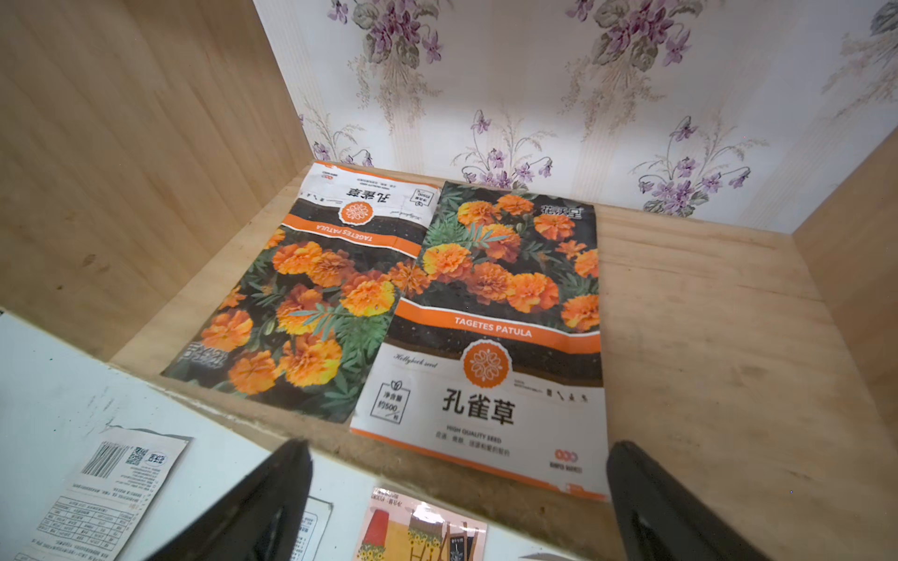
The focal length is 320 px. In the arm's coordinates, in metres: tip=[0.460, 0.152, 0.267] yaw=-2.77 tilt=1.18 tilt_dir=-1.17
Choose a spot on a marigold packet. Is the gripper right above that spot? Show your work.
Marigold packet: pixel (484, 392)
Where the gripper would land: (459, 487)
Gap right in the image ≈ 0.013 m
Gap up in the image ≈ 0.036 m
Image right, in the arm's axes = (cos(yaw), sin(yaw)) = (cos(-2.77), sin(-2.77)) = (-0.932, -0.363)
Image up, in the arm's axes = (-sin(yaw), cos(yaw)) = (0.363, -0.932)
Move = gap right × image right + gap up × image up = 0.013 × (-0.932, -0.363) + 0.036 × (0.363, -0.932) = (0.001, -0.038) m
New position = tip + move = (0.460, 0.152) + (0.001, -0.038) = (0.461, 0.114) m
Length of the move = √(0.001² + (-0.038)²) = 0.038 m
Lined up (within 0.02 m)? 0.038 ≥ 0.02, so no
